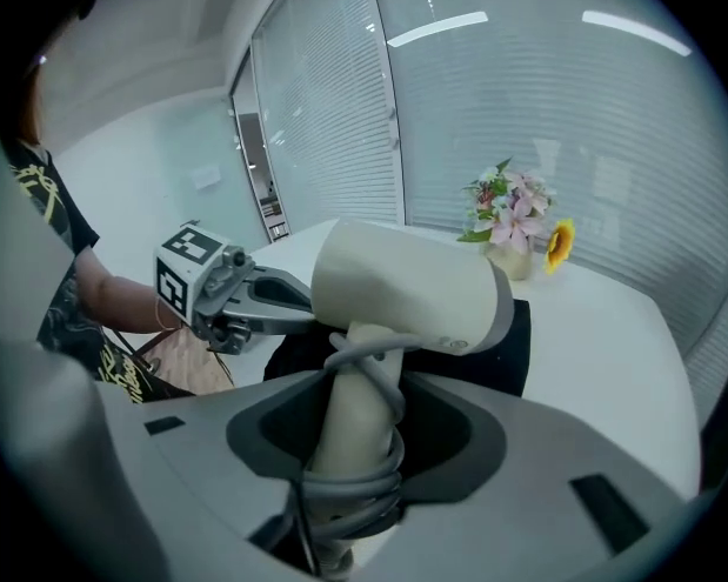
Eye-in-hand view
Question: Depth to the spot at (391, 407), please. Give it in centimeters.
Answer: 7.4 centimeters

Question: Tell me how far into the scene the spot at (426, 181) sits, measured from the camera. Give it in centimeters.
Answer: 46.9 centimeters

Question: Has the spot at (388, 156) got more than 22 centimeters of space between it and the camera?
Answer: yes

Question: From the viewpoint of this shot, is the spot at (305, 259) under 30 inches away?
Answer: yes

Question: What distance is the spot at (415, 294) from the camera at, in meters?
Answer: 0.076 meters

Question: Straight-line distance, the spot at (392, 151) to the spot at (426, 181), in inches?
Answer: 6.0 inches

